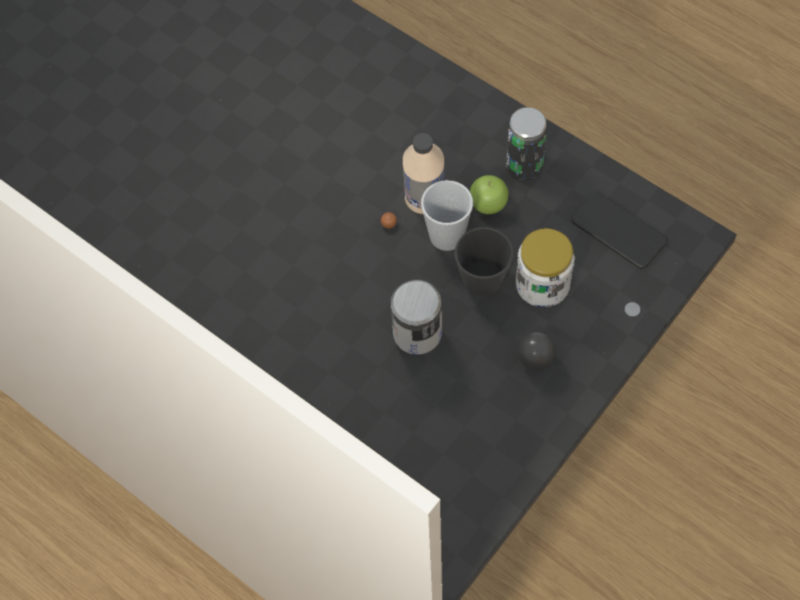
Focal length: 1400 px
| deeper object, the spot at (707,283) vs the jar at (526,143) | spot at (707,283) |
| depth of the spot at (227,576) (feet) | 9.0 |
| camera depth of the can at (416,317) (feet) | 6.7 |
| closer to viewer the bottle at (421,169) vs the spot at (720,541) | bottle at (421,169) |
| depth order the spot at (305,210) vs the spot at (161,557) - farther | spot at (161,557) |
| estimated 3D distance, the spot at (305,210) to the bottle at (421,169) (feet) | 0.7 |
| camera-to-spot at (531,275) distance (feet) | 6.8 |
